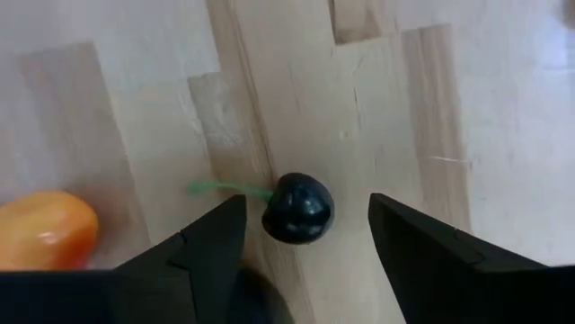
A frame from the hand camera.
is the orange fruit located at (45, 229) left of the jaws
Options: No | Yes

Yes

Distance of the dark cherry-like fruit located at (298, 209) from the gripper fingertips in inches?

0.4 in

